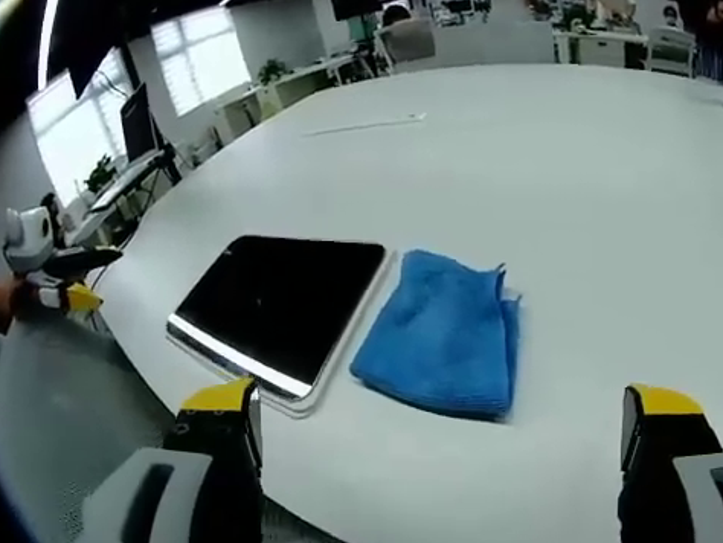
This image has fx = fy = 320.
> How far apart are point (310, 6) and point (206, 25) in real space, point to point in centimetres?
Roughly 219.3 cm.
> camera to point (347, 157) distance pls
Use centimetres.
Roughly 50.2 cm.
> What's the camera's distance to point (339, 459) in centimetres?
Roughly 16.8 cm.
> Which is further off, point (278, 48) or point (255, 359)?
Point (278, 48).
> How far back from the lens is point (626, 313) in centimetres?
Roughly 16.0 cm.
> Compute the depth of point (206, 25) in camera coordinates. Use centimetres.
Roughly 362.6 cm.
